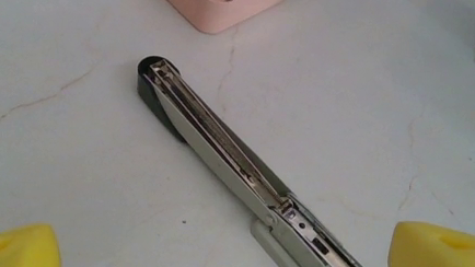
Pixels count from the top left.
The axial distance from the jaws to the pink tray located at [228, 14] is 29 centimetres.
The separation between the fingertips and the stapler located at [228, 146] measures 19 centimetres.
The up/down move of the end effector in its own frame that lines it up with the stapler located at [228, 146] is 9 centimetres down.
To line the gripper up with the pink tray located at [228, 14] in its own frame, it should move 1 centimetre to the right and 3 centimetres down.
